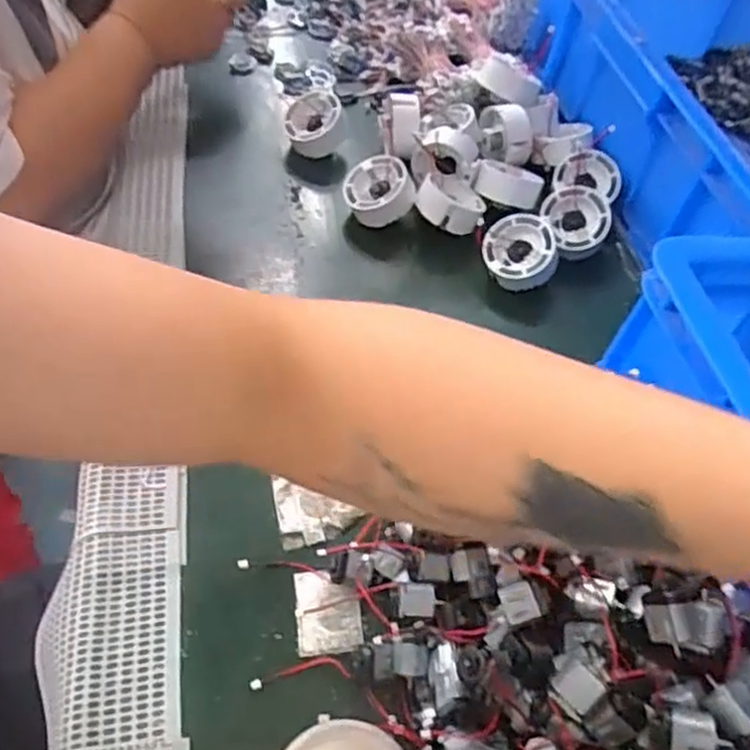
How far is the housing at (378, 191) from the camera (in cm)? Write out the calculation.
Endpoints: (347, 206), (411, 176)
True size: about 5.8 cm
Apparent size = sqrt((411 - 347)^2 + (206 - 176)^2) = 71 px
Focal length: about 700 px
Distance from the camera = focal length * true size / apparent size = 700 * 5.8 / 71 = 57.2 cm
